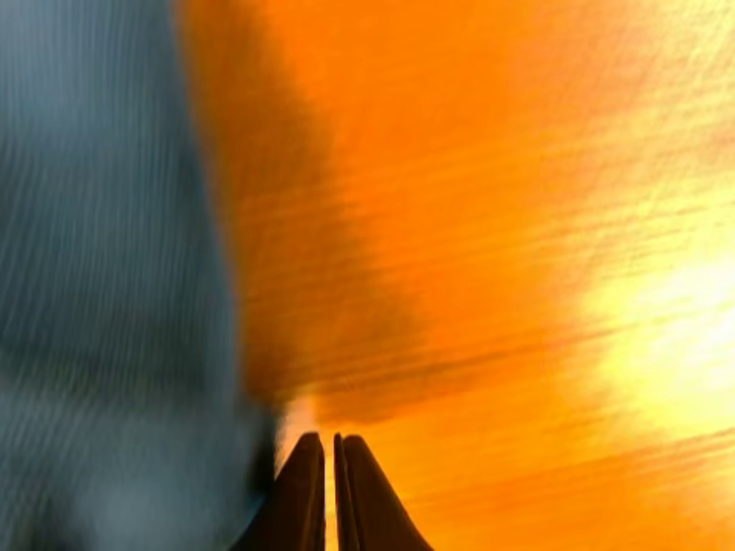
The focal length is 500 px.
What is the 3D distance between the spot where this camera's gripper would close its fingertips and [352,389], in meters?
0.013

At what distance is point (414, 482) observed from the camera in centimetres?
10.9

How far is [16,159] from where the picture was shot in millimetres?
83

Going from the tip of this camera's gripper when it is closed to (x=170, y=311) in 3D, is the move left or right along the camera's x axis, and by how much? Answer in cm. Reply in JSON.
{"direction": "left", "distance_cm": 3.3}

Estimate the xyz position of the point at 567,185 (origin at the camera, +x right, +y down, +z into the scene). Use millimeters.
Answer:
(35, -16, 90)

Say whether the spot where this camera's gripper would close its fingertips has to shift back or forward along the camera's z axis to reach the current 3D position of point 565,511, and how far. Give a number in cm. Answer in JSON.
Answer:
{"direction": "forward", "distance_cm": 2.0}

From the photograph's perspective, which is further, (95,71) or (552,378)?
(552,378)

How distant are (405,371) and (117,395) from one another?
0.194 ft

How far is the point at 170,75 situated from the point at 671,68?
8.3 cm

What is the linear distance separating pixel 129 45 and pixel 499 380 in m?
0.091

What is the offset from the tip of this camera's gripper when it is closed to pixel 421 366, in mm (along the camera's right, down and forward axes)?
(16, -16, 5)

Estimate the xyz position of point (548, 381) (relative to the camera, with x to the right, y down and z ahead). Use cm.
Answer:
(3.7, 2.2, 10.3)

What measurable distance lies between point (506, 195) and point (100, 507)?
0.109 m

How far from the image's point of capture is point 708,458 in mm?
112

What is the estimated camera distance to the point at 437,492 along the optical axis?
111 mm

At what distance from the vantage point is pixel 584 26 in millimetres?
81

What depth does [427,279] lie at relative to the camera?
9.4 cm

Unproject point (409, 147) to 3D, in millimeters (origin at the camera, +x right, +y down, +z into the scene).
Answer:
(7, -22, 86)

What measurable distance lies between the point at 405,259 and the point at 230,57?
45 mm

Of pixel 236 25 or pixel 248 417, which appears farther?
pixel 248 417

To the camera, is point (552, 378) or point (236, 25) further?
point (552, 378)

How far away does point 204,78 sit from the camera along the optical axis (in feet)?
0.263

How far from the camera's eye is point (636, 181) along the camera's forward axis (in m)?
0.090

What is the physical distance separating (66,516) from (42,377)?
36mm

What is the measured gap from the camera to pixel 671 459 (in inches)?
4.38
